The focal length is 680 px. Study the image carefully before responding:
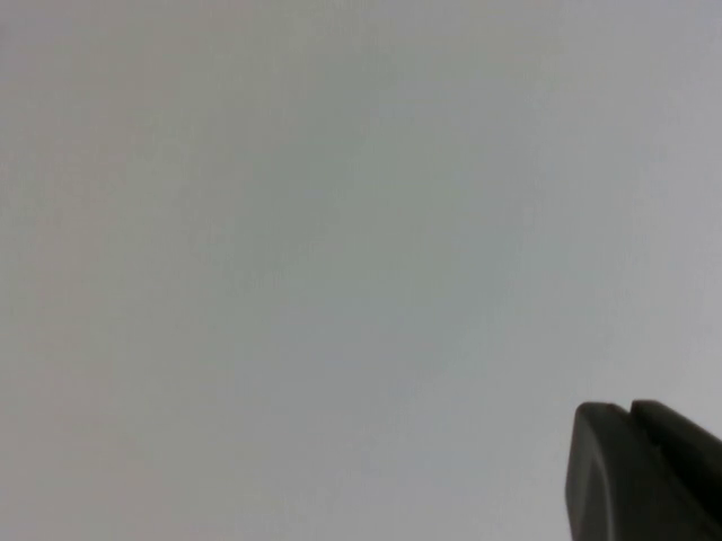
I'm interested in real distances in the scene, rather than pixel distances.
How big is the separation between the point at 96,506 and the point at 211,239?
8.37 inches

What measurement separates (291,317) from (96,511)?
0.659 feet

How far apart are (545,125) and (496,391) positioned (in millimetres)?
190

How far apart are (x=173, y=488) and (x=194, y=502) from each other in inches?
0.72

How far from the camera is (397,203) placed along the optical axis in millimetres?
475

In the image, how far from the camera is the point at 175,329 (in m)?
0.489

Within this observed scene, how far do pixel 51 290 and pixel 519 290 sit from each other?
332 millimetres

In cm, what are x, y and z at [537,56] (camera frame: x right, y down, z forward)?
(12.2, -15.0, 46.1)

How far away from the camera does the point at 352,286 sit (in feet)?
1.584

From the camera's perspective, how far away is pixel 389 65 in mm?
464

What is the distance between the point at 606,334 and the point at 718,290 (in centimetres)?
8.3

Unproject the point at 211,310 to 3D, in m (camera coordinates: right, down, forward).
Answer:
(-0.104, 0.022, 0.488)

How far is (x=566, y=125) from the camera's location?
46.8 centimetres

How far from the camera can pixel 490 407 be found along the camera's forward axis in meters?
0.490

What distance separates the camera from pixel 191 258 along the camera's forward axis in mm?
485

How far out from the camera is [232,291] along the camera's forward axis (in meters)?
0.486

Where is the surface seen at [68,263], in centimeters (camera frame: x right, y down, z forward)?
(-20.5, -1.2, 48.7)

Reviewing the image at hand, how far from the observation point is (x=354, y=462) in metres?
0.494
